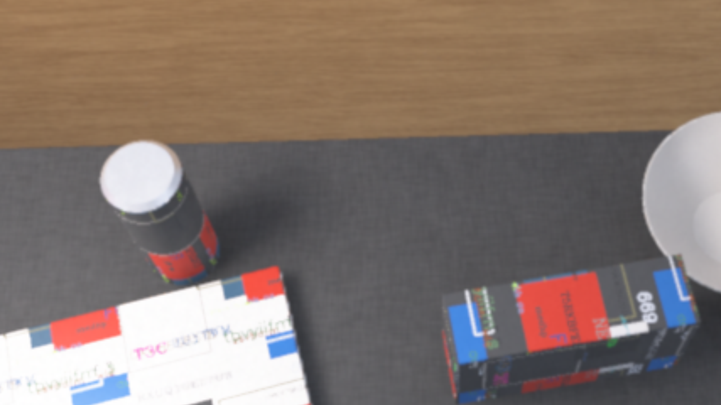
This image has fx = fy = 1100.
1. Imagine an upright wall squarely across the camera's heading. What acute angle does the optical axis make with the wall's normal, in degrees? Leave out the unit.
63
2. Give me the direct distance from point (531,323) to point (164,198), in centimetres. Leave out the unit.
25
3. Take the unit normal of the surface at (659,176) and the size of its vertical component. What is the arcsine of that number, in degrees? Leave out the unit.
39
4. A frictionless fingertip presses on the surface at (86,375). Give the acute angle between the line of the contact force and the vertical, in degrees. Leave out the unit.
0
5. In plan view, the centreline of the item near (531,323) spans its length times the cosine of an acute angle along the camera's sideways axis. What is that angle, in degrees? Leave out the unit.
8
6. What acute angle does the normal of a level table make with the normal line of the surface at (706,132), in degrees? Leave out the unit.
51
